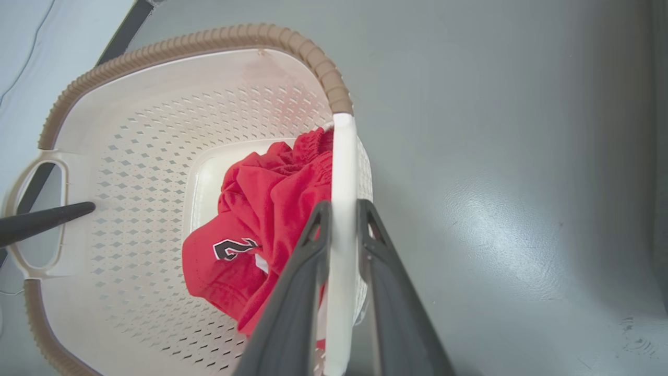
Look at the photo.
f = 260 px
Ranking the point at <542, 333> and the point at <412, 81> by depth, the farther comes out as the point at <412, 81>.
Ranking the point at <487, 98> and the point at <302, 296> by depth, the farther comes out as the point at <487, 98>.
Ranking the point at <538, 229> and the point at <436, 23> by depth, the farther comes out as the point at <436, 23>.
By my estimate, the point at <147, 289> is 262 millimeters from the camera.
